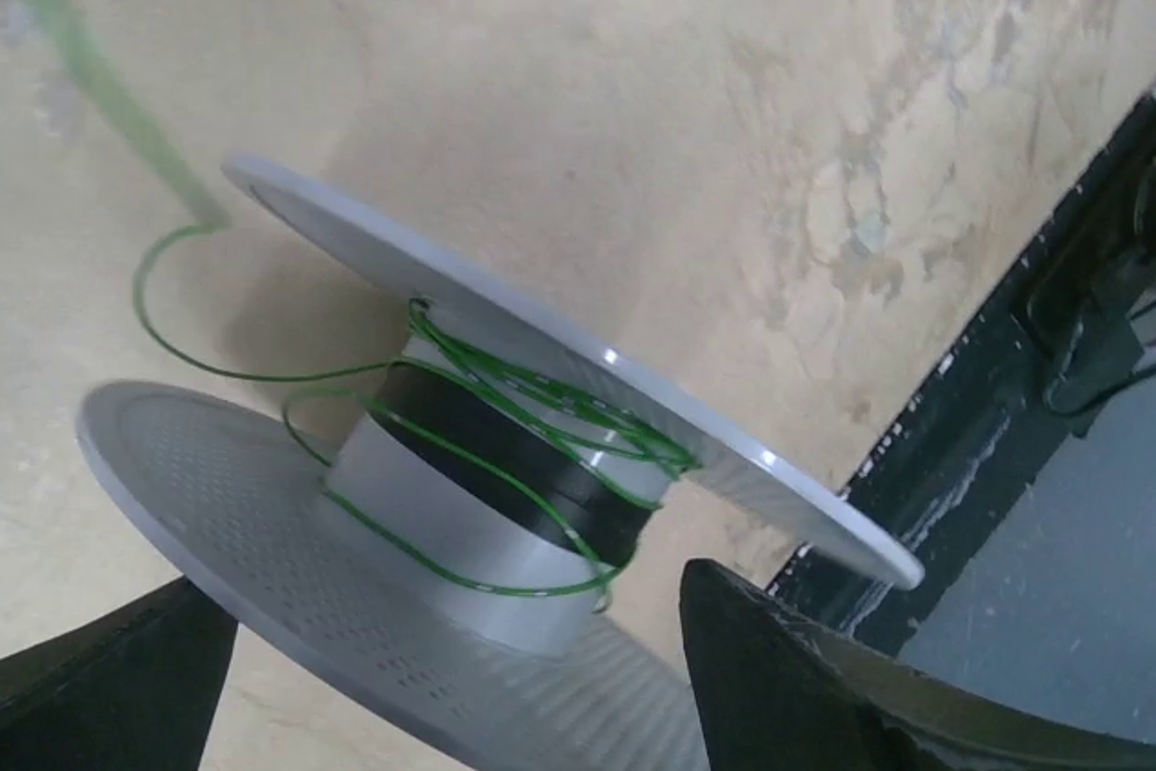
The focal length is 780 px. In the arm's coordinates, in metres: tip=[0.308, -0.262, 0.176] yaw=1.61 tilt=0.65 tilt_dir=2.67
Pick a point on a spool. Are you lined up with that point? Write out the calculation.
Spool: pixel (446, 510)
Where the gripper would land if lowered straight down: (426, 531)
Gap right in the picture ≈ 0.005 m
Gap up in the picture ≈ 0.005 m
Picture right, in the arm's axes = (cos(yaw), sin(yaw)) = (cos(1.61), sin(1.61)) = (-0.039, 0.999)
Picture up, in the arm's axes = (-sin(yaw), cos(yaw)) = (-0.999, -0.039)
Move = gap right × picture right + gap up × picture up = 0.005 × (-0.039, 0.999) + 0.005 × (-0.999, -0.039) = (-0.005, 0.005) m
New position = tip + move = (0.308, -0.262) + (-0.005, 0.005) = (0.303, -0.257) m
Length of the move = √((-0.005)² + 0.005²) = 0.007 m
Lined up (within 0.02 m)? 0.007 < 0.02, so yes
